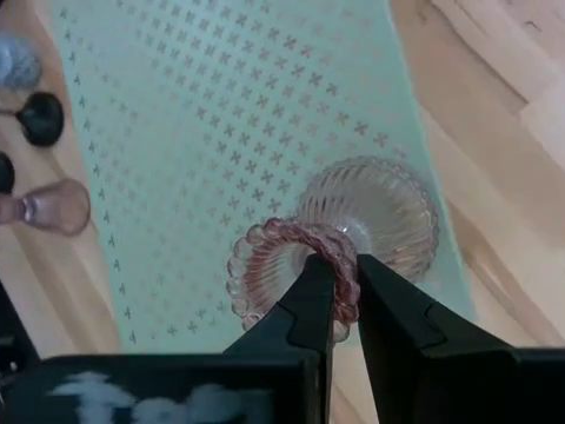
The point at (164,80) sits 0.24m from the camera.
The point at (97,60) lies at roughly 0.26m from the camera.
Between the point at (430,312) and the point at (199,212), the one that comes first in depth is the point at (430,312).
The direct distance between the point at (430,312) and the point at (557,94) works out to 0.27m.
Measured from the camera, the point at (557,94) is 0.26m away.
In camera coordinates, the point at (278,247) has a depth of 0.11m.
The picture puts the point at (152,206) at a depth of 0.24m.
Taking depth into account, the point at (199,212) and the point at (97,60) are 0.13m apart.
